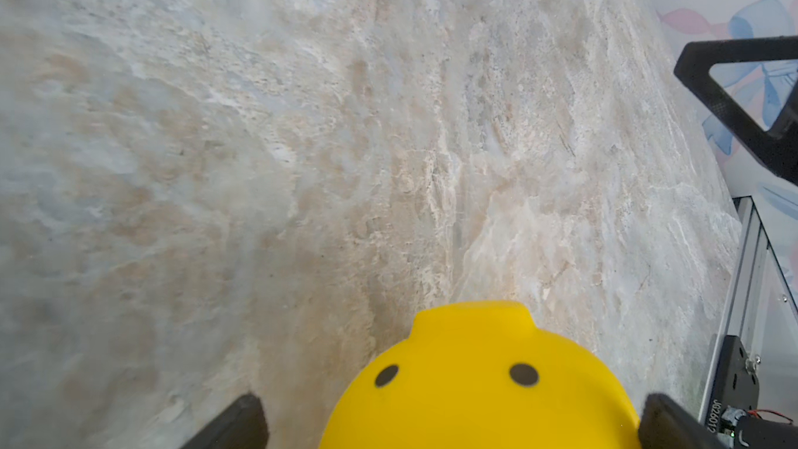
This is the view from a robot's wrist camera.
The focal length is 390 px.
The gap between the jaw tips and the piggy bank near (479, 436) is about 13 millimetres.
